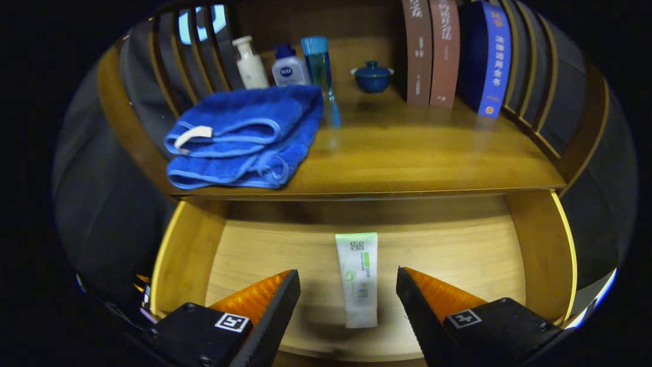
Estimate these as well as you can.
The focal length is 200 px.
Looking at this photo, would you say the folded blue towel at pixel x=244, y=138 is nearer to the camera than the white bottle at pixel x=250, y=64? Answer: yep
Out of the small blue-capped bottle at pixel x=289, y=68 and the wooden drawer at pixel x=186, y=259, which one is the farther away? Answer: the small blue-capped bottle
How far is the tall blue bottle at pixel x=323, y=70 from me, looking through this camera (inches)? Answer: about 10.8 inches
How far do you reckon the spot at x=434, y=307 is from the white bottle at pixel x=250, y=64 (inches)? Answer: about 16.0 inches
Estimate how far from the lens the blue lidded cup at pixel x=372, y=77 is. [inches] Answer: about 10.9 inches
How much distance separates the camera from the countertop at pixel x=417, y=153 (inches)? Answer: about 7.5 inches
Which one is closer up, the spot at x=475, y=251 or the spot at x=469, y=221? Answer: the spot at x=475, y=251
